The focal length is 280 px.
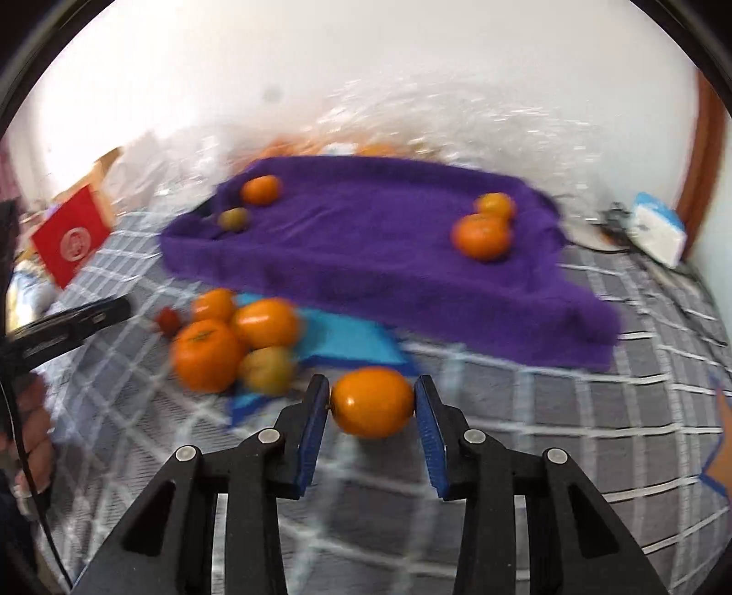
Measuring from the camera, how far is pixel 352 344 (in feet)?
0.538

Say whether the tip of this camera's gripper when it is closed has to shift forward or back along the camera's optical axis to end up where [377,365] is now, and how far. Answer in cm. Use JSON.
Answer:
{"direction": "forward", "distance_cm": 2.5}

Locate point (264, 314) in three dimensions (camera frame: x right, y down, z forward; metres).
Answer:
(-0.059, 0.002, 0.148)

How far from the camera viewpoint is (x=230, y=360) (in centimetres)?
13.2

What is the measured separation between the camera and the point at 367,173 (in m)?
0.304

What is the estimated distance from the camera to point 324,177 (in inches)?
12.37

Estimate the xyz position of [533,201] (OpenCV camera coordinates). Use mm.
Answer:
(157, -107, 227)

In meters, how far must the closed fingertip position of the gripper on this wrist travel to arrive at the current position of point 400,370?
0.027

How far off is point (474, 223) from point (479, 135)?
0.213 metres

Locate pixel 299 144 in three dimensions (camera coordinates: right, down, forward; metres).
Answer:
(-0.115, -0.265, 0.383)

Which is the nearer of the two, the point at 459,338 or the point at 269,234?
the point at 459,338

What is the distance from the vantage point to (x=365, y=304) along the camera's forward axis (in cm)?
16.6

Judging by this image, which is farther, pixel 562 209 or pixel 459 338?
pixel 562 209

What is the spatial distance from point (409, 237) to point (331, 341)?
0.380 feet

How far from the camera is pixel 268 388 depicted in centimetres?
13.2

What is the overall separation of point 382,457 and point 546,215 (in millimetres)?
216

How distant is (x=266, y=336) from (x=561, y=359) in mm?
173

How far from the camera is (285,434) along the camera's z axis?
78 mm

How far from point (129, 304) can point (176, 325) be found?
0.058 meters

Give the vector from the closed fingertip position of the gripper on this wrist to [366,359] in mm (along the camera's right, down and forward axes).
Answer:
(-4, -10, 28)

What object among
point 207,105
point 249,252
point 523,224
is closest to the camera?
point 249,252

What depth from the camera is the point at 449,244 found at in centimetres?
22.1

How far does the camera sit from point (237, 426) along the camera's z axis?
12.7 cm

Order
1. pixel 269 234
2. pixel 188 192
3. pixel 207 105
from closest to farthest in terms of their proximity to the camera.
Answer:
pixel 269 234, pixel 188 192, pixel 207 105

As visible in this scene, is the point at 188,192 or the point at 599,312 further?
the point at 188,192

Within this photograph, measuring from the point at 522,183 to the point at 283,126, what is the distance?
43.8 cm

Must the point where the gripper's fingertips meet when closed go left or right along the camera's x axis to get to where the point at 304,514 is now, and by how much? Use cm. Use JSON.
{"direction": "left", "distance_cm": 3.1}
